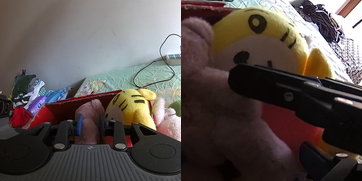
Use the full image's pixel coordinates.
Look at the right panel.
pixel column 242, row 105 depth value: 12.5 cm.
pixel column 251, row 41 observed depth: 16.2 cm.
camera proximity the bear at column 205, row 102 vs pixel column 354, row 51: The bear at column 205, row 102.
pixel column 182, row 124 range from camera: 12.5 cm.
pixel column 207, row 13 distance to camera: 17.6 cm.
